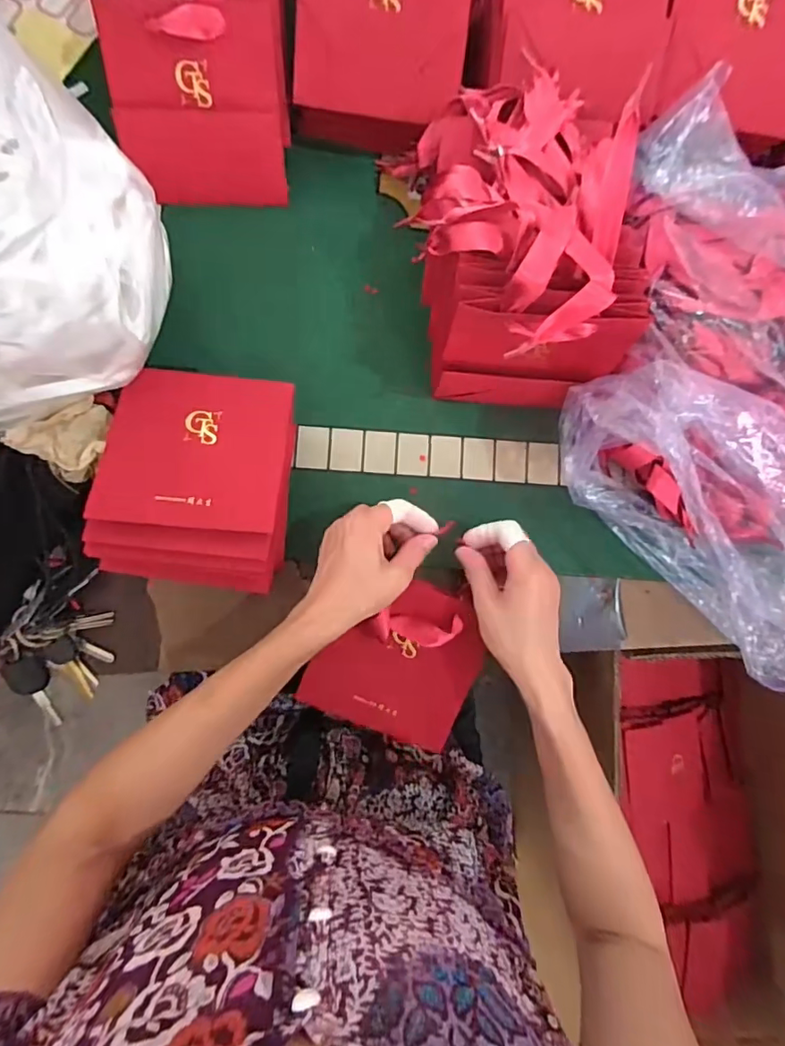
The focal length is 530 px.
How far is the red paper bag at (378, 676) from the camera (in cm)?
45.8
